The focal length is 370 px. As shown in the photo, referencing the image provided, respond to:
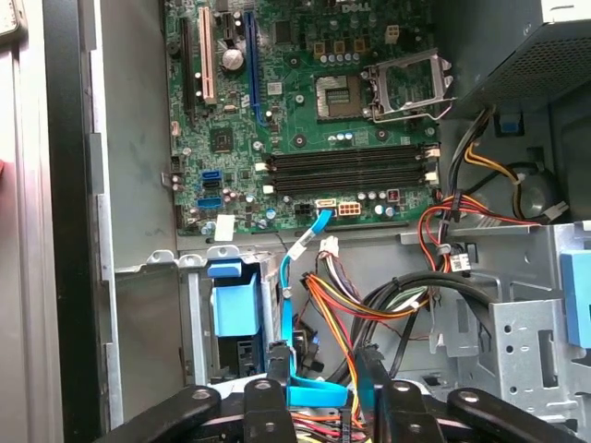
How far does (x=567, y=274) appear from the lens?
177 mm

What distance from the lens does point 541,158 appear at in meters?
0.338

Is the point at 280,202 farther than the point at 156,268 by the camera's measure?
Yes

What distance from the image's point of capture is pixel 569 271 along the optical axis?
177mm

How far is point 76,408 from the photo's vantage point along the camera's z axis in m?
0.178

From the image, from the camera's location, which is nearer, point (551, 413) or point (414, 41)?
point (551, 413)

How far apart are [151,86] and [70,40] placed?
0.442 feet

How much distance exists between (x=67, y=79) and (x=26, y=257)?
25.8cm

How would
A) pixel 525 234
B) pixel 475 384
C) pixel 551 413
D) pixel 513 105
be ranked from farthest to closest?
1. pixel 513 105
2. pixel 475 384
3. pixel 525 234
4. pixel 551 413

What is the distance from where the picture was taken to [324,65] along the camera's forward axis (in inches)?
13.34

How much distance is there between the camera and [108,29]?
0.248m

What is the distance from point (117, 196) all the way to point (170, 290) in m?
0.111

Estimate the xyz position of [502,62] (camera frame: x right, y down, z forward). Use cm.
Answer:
(13.5, -10.6, 23.4)

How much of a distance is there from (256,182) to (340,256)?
4.12 inches

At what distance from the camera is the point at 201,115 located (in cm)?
34.1

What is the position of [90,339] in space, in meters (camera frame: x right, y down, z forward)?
(-0.102, 0.056, 0.180)

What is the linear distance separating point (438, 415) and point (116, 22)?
307 mm

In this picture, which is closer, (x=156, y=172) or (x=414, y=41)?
(x=156, y=172)

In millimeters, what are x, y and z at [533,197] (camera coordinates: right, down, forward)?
(219, -27, 333)

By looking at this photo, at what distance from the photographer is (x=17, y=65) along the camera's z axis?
0.373m

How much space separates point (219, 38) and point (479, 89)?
0.772 feet

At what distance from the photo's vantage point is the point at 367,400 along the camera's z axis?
0.404 feet

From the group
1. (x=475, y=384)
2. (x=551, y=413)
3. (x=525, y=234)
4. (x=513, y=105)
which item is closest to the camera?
(x=551, y=413)
